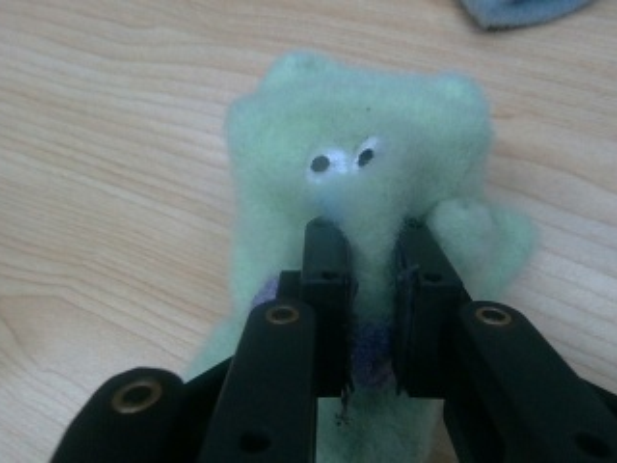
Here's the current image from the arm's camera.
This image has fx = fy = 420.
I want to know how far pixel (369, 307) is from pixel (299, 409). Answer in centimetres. 3 cm.
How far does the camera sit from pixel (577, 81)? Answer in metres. 0.15 m.
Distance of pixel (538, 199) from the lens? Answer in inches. 5 in.
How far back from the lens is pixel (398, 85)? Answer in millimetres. 86 mm.
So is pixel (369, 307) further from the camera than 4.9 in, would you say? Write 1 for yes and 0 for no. 0
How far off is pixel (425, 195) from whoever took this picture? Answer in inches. 3 in.
